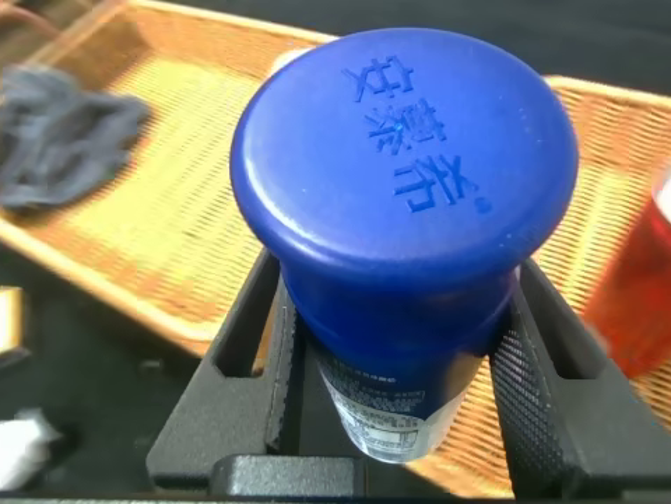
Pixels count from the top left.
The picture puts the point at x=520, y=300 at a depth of 93mm.
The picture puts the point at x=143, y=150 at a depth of 485mm.
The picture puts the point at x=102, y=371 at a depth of 357mm.
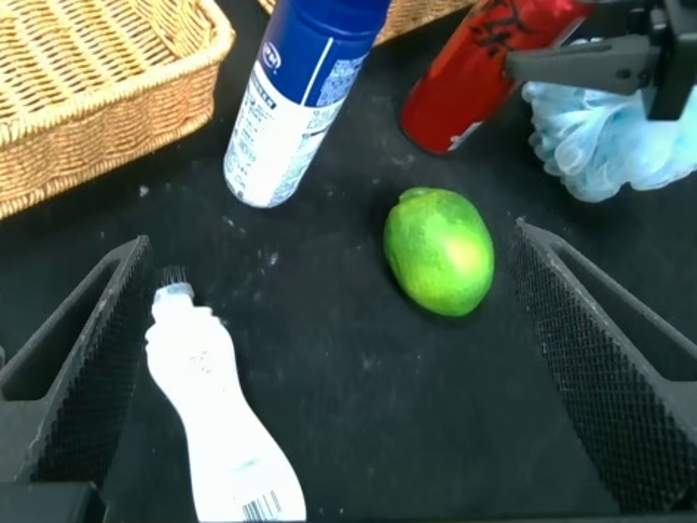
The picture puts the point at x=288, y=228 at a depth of 311mm.
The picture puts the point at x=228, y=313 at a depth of 273mm.
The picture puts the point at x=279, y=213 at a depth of 313mm.
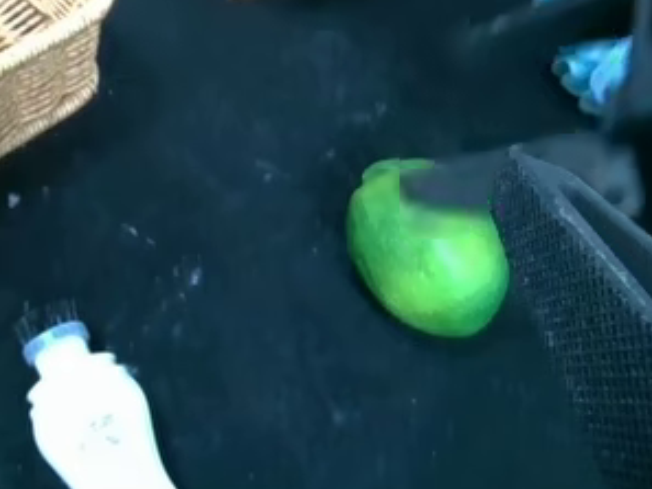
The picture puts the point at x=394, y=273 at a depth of 314mm.
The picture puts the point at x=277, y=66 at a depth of 391mm.
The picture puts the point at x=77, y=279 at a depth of 299mm.
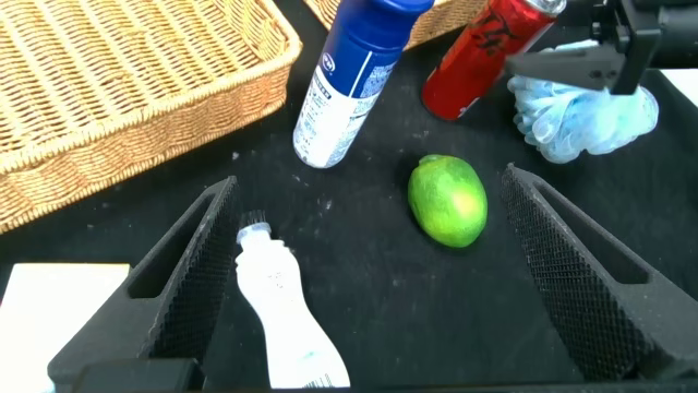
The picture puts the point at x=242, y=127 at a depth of 314mm.
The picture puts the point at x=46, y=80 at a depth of 271mm.
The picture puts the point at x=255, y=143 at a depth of 312mm.
